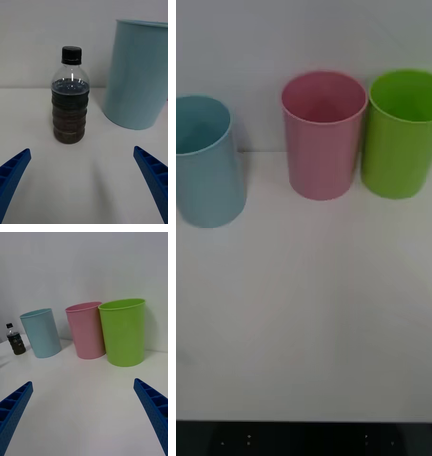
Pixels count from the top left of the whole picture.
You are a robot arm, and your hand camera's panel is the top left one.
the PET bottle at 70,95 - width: 6.3 centimetres
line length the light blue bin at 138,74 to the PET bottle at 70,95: 14.0 centimetres
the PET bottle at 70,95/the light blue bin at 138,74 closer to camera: the PET bottle
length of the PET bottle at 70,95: 18.3 centimetres
